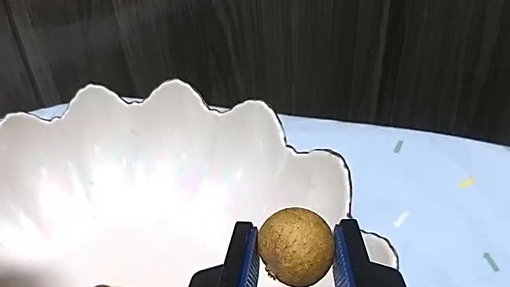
Query: If the small round brown fruit at (x=293, y=239) stays put, which way does the bowl at (x=107, y=193) go to reach it, right or left?
Result: Right.
Query: So to get the bowl at (x=107, y=193) to the small round brown fruit at (x=293, y=239), are we moving it closer to the camera or farther from the camera?
Result: Closer.
Query: Would you say the small round brown fruit at (x=293, y=239) is wider than 5 cm? Reply YES or NO.
Result: NO.
